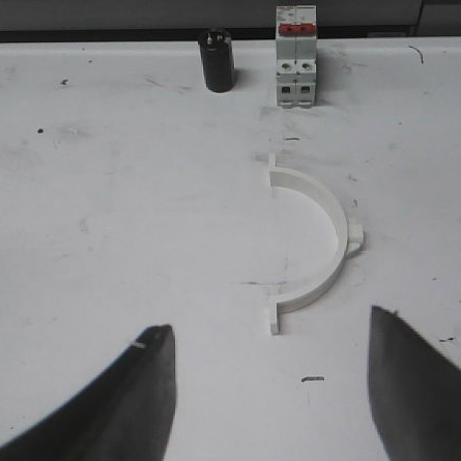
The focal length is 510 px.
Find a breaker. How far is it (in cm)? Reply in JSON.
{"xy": [294, 20], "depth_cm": 44.1}
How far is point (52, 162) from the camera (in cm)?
45.8
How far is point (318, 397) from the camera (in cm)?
34.2
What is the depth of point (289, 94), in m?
0.468
